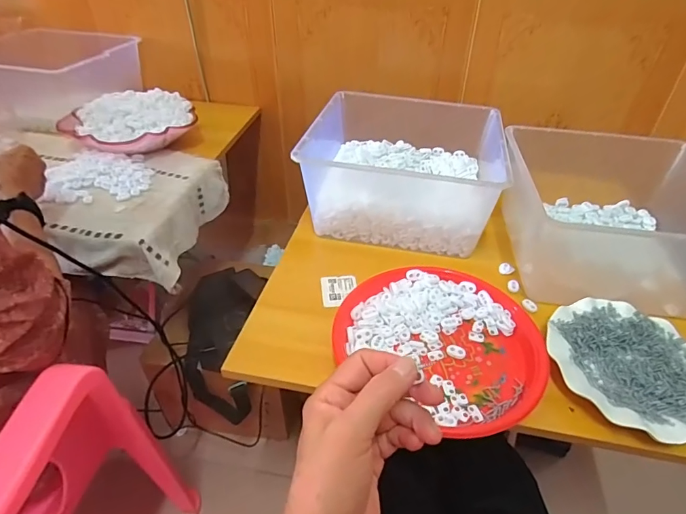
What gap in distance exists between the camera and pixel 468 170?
737 millimetres

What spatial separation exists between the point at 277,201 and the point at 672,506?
1143mm

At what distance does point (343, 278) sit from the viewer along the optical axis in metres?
0.60

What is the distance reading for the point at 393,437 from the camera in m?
0.28

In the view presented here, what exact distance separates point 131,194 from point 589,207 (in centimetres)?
77.5

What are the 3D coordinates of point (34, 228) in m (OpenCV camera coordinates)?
(-0.391, -0.037, 0.558)

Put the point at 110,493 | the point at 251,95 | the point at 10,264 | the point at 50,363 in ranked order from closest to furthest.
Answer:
the point at 10,264 → the point at 50,363 → the point at 110,493 → the point at 251,95

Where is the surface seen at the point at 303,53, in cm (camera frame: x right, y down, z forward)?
(-8.9, -47.4, 98.9)

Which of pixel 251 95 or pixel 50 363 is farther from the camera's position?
pixel 251 95

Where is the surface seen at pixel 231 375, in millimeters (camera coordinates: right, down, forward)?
(-123, 132, 478)

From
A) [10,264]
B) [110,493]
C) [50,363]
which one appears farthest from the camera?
[110,493]

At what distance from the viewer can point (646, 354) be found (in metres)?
0.48

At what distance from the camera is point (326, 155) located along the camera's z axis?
28.57 inches

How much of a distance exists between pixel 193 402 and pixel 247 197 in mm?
622

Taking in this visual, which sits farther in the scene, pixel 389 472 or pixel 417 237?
pixel 417 237

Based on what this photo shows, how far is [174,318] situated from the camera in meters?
0.87

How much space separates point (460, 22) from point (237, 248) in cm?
84.9

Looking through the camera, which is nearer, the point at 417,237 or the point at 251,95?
the point at 417,237

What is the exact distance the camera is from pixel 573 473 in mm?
794

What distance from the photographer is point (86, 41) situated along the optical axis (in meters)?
0.99

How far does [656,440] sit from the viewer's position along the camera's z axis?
391 millimetres

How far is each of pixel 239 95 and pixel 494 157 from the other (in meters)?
0.64

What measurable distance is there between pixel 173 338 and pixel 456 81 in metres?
0.80
